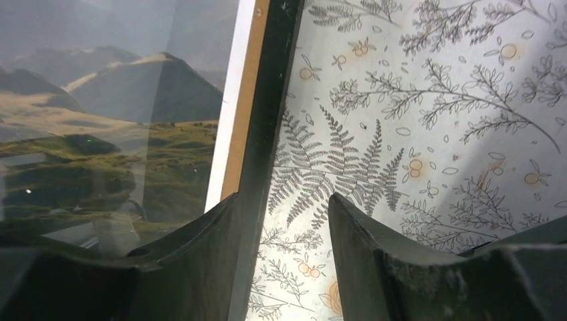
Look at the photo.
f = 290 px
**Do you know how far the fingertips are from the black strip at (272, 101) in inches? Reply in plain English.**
The black strip lies roughly 3.7 in from the fingertips.

